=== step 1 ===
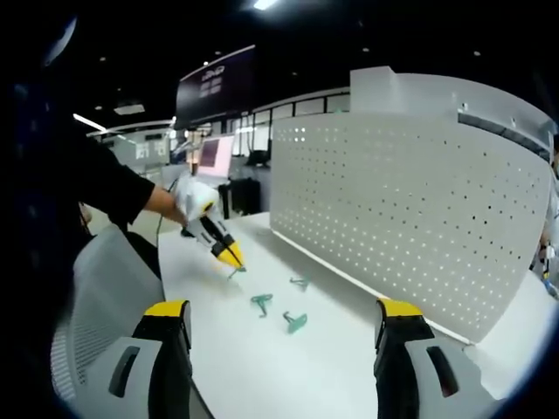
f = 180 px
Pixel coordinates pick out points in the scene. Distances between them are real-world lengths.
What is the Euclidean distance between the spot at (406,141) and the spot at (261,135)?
I get 551.0 centimetres.

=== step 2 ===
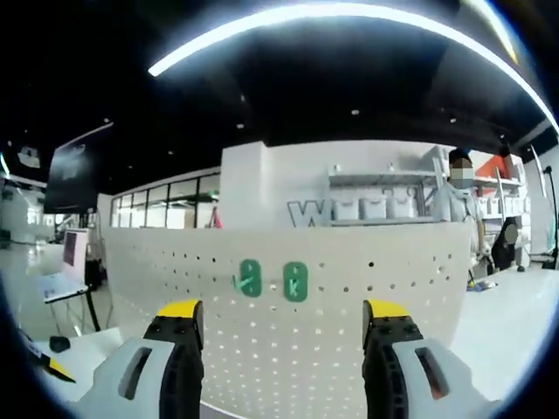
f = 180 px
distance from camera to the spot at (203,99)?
That's 185.0 centimetres.

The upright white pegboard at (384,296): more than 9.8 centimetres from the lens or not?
yes

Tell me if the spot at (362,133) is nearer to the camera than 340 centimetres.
yes

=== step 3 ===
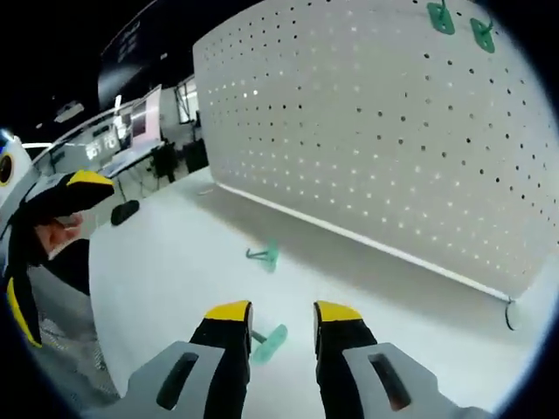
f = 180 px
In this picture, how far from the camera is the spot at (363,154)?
It's 19.0 centimetres away.

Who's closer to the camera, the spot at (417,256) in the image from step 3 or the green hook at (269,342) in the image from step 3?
The green hook at (269,342) in the image from step 3 is in front.

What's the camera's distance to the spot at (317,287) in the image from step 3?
The camera is 19.9 centimetres from the spot at (317,287) in the image from step 3.

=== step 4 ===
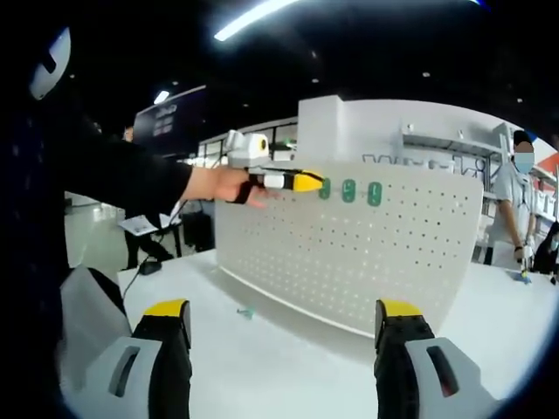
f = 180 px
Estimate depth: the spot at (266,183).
I'd estimate 31.6 centimetres.

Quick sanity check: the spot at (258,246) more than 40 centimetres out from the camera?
yes

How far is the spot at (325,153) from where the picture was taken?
The camera is 268.3 centimetres from the spot at (325,153).

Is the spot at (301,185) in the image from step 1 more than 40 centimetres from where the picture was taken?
yes

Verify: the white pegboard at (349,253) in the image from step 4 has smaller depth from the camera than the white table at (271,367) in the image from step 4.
no

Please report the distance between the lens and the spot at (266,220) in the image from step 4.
Estimated at 47.1 centimetres.

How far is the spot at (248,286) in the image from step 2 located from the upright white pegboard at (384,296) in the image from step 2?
approx 15.1 centimetres

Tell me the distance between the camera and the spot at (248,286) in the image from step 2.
19.9 centimetres.

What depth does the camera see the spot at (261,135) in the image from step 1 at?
Maybe 518.7 centimetres.

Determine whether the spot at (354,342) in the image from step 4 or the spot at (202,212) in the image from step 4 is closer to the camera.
The spot at (354,342) in the image from step 4, it seems.

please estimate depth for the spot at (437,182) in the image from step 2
The camera is 165.3 centimetres from the spot at (437,182) in the image from step 2.

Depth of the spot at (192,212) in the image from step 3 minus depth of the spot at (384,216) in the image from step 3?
Just about 13.7 centimetres.

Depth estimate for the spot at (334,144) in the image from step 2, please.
The camera is 265.7 centimetres from the spot at (334,144) in the image from step 2.

